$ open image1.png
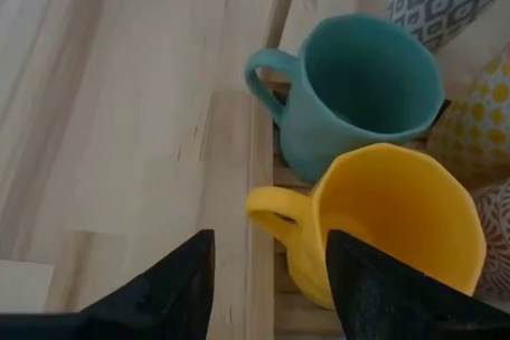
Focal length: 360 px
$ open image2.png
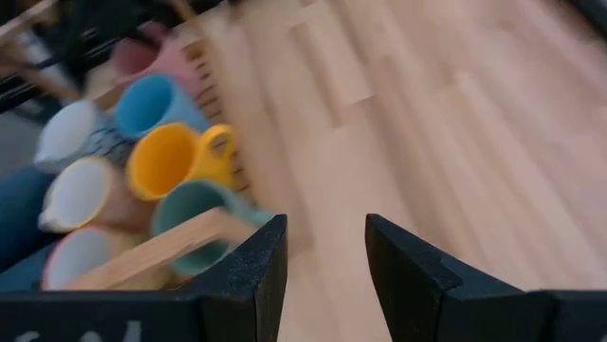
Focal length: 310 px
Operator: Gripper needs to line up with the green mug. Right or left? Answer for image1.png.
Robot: Right
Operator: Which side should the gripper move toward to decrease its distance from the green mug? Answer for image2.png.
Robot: Left
